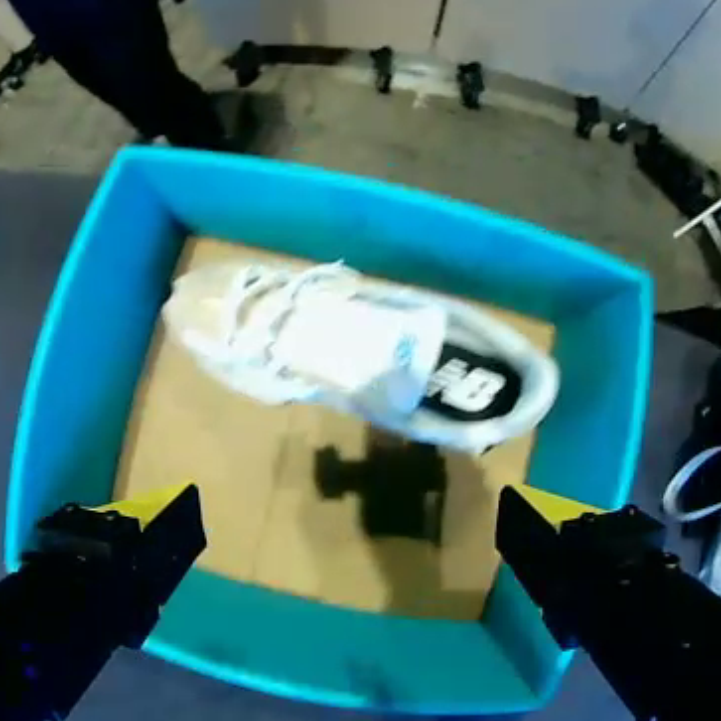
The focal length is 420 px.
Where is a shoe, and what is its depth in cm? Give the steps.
Position in the image: (352, 344)
Edges: (345, 411), (379, 279)
Size in pixels = √((379 - 345)² + (411 - 279)²) = 136 px
Physical size ≈ 8.3 cm
Distance from the camera = focal length × physical size / size in pixels = 420 × 8.3 / 136 = 25.6 cm
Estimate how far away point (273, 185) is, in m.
0.249
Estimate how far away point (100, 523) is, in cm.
7.3
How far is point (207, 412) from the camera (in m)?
0.337
